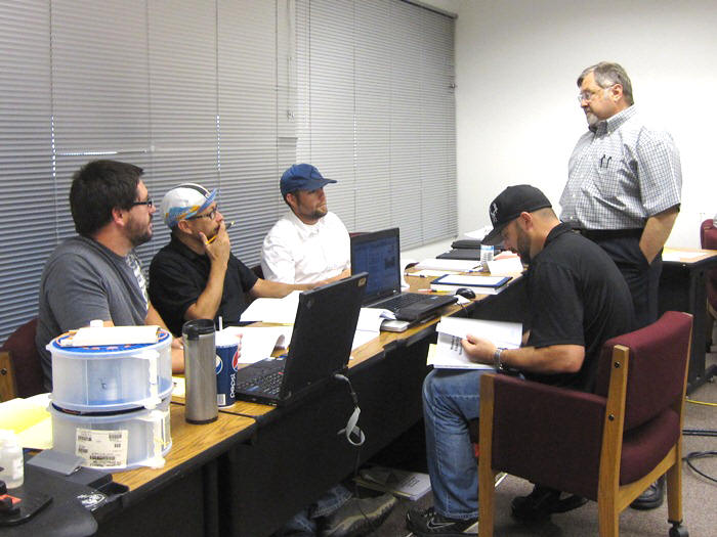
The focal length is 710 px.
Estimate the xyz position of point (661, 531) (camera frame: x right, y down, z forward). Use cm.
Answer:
(107, 93, 251)

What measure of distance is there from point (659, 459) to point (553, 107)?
399 cm

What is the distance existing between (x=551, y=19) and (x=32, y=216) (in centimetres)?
431

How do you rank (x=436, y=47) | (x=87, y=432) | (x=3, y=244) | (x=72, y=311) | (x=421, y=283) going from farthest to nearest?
(x=436, y=47)
(x=421, y=283)
(x=3, y=244)
(x=72, y=311)
(x=87, y=432)

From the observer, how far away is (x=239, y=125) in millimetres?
3721

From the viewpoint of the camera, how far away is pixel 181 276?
2.75 meters

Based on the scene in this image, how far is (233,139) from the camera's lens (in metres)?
3.68

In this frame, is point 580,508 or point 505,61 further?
point 505,61

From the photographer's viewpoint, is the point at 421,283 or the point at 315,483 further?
the point at 421,283

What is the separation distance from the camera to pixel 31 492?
1.17 meters

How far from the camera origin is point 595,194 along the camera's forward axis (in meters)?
3.30

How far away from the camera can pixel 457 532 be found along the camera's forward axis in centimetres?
235

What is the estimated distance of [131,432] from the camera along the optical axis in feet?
4.50

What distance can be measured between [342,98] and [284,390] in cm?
317

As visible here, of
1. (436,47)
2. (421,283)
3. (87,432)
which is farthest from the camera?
(436,47)

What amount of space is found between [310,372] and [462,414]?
745 millimetres

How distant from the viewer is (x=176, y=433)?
5.16ft

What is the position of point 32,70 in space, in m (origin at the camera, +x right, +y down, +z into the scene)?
(-1.23, -0.75, 2.68)

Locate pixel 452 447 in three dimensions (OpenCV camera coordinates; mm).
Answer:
(308, 588, 2336)

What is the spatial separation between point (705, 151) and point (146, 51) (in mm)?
3944

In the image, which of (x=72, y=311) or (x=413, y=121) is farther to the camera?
(x=413, y=121)

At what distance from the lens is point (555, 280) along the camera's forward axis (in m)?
2.06

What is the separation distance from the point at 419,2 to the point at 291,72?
1.77 meters
